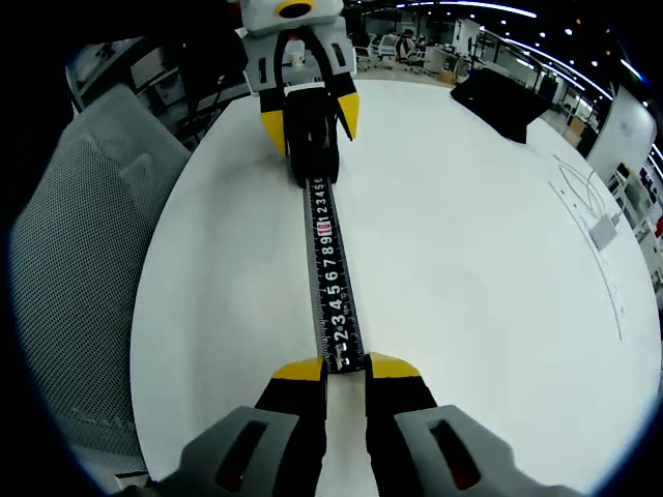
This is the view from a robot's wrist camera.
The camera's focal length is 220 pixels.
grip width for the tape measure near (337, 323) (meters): 0.026
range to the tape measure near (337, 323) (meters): 0.126
